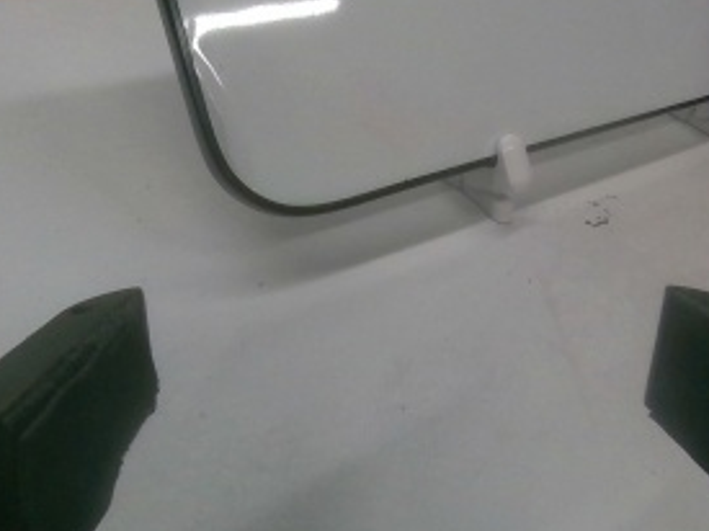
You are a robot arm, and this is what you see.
(1) Next: depth of point column 34, row 27 minus depth of point column 416, row 6. Report lengths in centimetres.
Solution: 10.5
(2) Point column 372, row 328: more than 40 centimeters from the lens or not?
Solution: no
(3) Which one is farther, camera-wise: point column 511, row 119 or point column 155, row 436?
Solution: point column 511, row 119
(4) What's the z-distance of point column 650, row 328 from the camera (centimetres)?
Solution: 20.4
